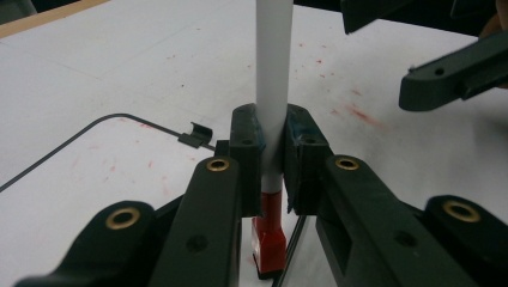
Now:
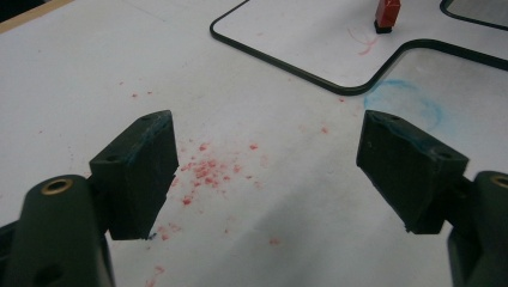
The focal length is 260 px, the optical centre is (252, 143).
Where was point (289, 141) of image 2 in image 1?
out of view
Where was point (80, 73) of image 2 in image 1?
out of view
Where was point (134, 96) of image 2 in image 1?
out of view
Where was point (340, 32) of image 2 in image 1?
out of view
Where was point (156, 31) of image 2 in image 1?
out of view
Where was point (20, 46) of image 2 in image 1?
out of view
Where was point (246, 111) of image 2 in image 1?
out of view
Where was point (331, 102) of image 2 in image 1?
out of view
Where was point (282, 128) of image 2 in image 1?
out of view
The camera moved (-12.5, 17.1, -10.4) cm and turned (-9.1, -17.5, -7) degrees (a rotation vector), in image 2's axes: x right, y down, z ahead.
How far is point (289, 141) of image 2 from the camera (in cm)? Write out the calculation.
Match in image 1: out of view, so can't triangulate
Depth: about 15.9 cm
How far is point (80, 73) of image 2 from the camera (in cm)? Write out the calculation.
Match in image 1: out of view, so can't triangulate
Depth: about 22.9 cm
